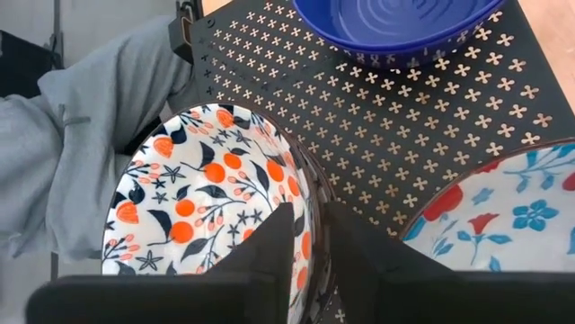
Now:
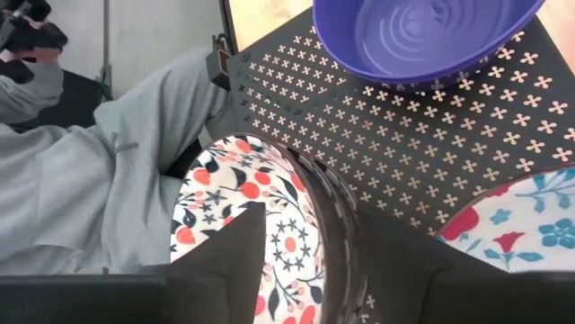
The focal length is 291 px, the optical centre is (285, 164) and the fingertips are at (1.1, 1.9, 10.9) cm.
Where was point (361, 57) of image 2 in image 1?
[336, 28]
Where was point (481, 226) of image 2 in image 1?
[461, 206]
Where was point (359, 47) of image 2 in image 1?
[334, 18]
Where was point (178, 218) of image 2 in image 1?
[123, 190]
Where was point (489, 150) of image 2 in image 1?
[460, 133]
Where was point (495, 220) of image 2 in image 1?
[476, 200]
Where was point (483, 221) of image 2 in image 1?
[465, 201]
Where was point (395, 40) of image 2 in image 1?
[372, 12]
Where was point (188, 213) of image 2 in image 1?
[136, 187]
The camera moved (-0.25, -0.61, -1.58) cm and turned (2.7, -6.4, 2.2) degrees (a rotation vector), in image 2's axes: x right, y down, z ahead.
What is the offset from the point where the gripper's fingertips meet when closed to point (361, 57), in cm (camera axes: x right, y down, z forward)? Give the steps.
Same point in image 1: (336, 28)
Lens distortion: small
With the camera's turn undone = (336, 28) rotated by (-2.7, 6.4, -2.2) degrees = (364, 39)
Parallax in y = 39 - 57 = -18 px
Pixels from centre = 39 - 164 = -125 px
Depth = (focal length * move down - pixels from centre * move ahead) / parallax = (291 * (-0.61) - (-125) * (-1.58)) / (-18) = (-177.51 - 197.5) / (-18) = -375.01 / (-18) = 20.8 cm
Right of the camera = (x - centre x) * depth / focal length = (361 - 285) * 20.8 / 291 = 5.4 cm
Down from the camera = (y - centre y) * depth / focal length = (57 - 164) * 20.8 / 291 = -7.6 cm
Offset = (right, down, depth) - fingertips = (5.4, -7.6, 20.8) - (1.1, 1.9, 10.9) = (4.3, -9.5, 9.9) cm
Would the fingertips close on that exact spot? no
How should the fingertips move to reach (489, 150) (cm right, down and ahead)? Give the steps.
Same point in image 1: (460, 133)
Lens distortion: small
With the camera's turn undone = (460, 133) rotated by (-2.7, 6.4, -2.2) degrees = (505, 137)
Parallax in x = 505 - 489 = 16 px
Pixels from centre = 505 - 285 = 220 px
Depth = (focal length * move right - pixels from centre * move ahead) / parallax = (291 * (-0.25) - 220 * (-1.58)) / 16 = (-72.75 - (-347.6)) / 16 = 274.85 / 16 = 17.2 cm
Right of the camera = (x - centre x) * depth / focal length = (489 - 285) * 17.2 / 291 = 12.1 cm
Down from the camera = (y - centre y) * depth / focal length = (150 - 164) * 17.2 / 291 = -0.8 cm
Offset = (right, down, depth) - fingertips = (12.1, -0.8, 17.2) - (1.1, 1.9, 10.9) = (11.0, -2.7, 6.3) cm
Would the fingertips close on that exact spot? no
